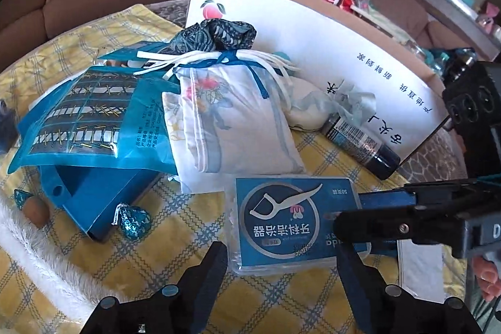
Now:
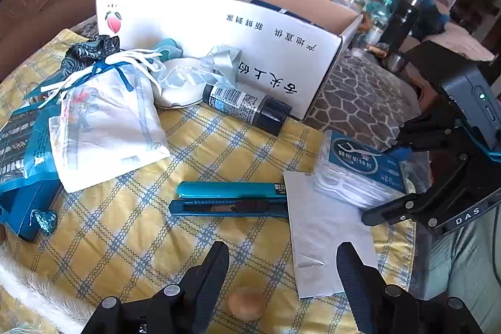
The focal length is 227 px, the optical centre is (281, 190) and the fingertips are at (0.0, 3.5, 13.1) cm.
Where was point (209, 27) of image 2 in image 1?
[335, 57]
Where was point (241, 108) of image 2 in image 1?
[361, 148]
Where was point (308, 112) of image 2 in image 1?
[402, 162]
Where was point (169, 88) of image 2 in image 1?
[298, 108]
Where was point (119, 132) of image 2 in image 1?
[259, 141]
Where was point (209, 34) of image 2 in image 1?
[333, 64]
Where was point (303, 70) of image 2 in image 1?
[413, 126]
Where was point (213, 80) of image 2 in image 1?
[338, 113]
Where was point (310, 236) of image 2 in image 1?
[412, 271]
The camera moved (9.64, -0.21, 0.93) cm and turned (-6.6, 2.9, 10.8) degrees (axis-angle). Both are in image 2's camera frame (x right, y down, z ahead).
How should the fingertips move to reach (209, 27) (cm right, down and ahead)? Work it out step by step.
In image 1: (335, 57)
Lens distortion: too large to triangulate
Depth ≈ 19.0 cm
Right of the camera ≈ -7.8 cm
Down from the camera ≈ -17.6 cm
Offset = (right, down, depth) − fingertips = (-7.8, -17.6, 19.0) − (0.0, 3.5, 13.1) = (-7.8, -21.1, 5.9) cm
Between the fingers? no
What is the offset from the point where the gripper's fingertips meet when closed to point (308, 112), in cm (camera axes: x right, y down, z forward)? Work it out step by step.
In image 1: (402, 162)
Lens distortion: too large to triangulate
Depth ≈ 24.2 cm
Right of the camera ≈ 3.0 cm
Down from the camera ≈ -8.7 cm
Offset = (right, down, depth) − fingertips = (3.0, -8.7, 24.2) − (0.0, 3.5, 13.1) = (3.0, -12.2, 11.1) cm
Between the fingers? no
